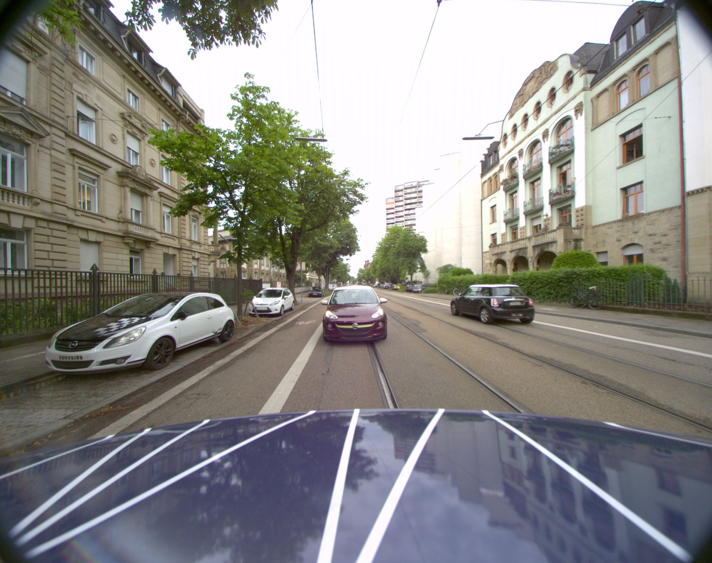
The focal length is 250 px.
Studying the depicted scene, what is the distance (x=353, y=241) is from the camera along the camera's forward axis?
4476 centimetres

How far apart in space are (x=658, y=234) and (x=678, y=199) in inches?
74.8

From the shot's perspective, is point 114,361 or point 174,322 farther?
point 174,322

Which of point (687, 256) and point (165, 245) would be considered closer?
point (687, 256)

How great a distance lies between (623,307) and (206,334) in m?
16.3

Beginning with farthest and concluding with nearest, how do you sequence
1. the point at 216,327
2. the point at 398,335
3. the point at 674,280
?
the point at 674,280, the point at 398,335, the point at 216,327

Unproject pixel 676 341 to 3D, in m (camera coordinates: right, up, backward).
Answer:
(8.43, -1.51, -6.60)

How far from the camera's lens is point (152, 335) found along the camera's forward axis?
4.76 metres

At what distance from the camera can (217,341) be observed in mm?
7002

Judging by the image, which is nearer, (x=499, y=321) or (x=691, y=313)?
(x=499, y=321)

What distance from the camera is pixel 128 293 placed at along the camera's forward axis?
16009 millimetres

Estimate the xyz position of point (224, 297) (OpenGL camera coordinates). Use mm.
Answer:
(-9081, -898, -17086)

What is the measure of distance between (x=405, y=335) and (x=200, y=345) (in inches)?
217

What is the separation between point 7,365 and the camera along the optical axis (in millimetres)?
5220

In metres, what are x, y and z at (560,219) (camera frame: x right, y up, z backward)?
(16.71, 5.34, -20.55)

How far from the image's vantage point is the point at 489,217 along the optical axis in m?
31.3

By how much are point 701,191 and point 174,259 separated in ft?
109

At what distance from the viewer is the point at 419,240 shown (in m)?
49.9

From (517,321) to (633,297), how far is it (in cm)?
883

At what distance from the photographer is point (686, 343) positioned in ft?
20.8

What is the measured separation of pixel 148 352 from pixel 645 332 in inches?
511

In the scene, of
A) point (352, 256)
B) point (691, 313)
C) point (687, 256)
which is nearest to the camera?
point (691, 313)

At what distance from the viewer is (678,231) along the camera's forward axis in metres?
13.3
